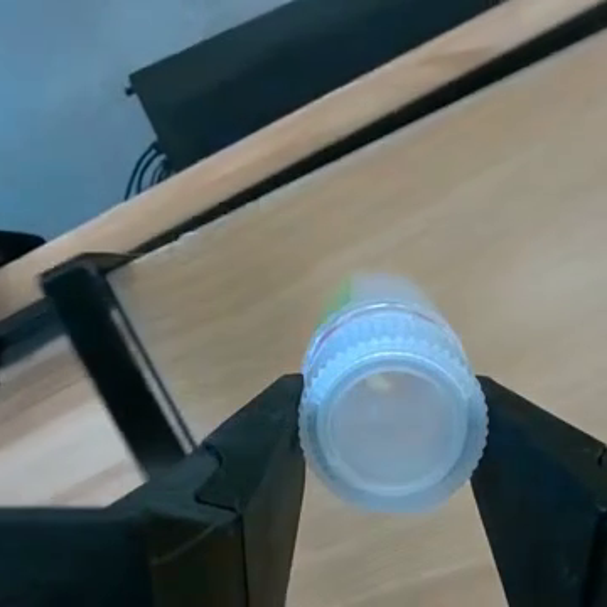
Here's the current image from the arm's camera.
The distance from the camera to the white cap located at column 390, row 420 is 9.2 centimeters.
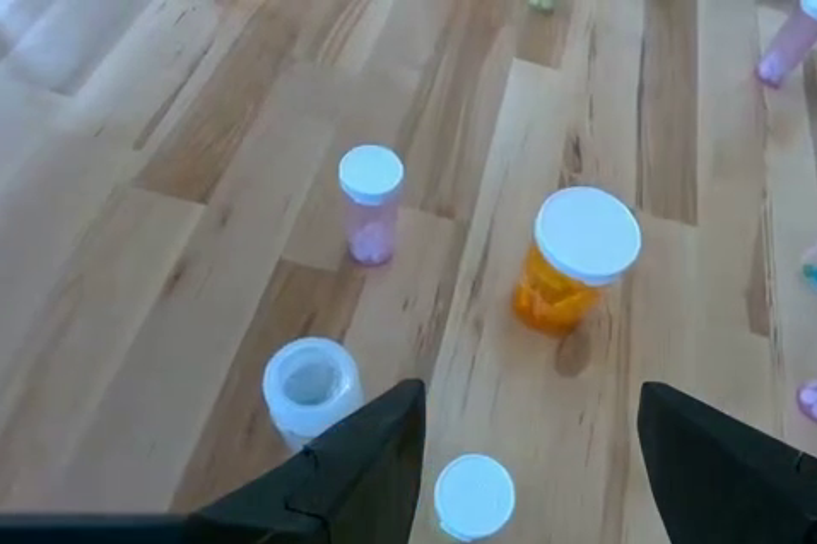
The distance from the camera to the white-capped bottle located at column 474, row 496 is 17.9 centimeters.
